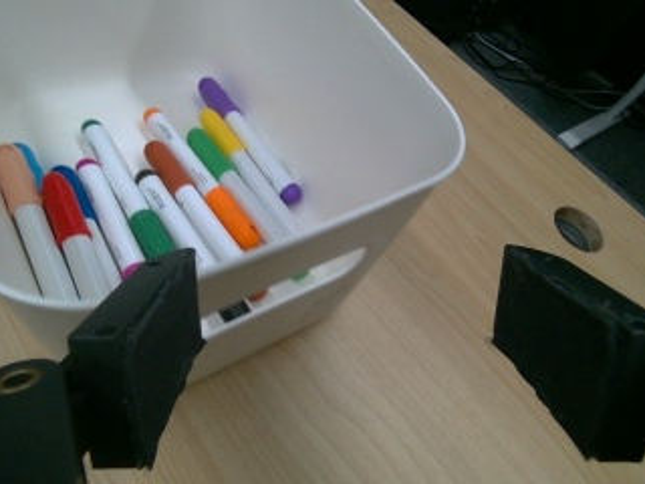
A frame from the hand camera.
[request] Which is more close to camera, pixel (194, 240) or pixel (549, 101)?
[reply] Pixel (194, 240).
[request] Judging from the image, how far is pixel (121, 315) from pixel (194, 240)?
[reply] ~198 mm.
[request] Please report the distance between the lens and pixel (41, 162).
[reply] ~276 mm.
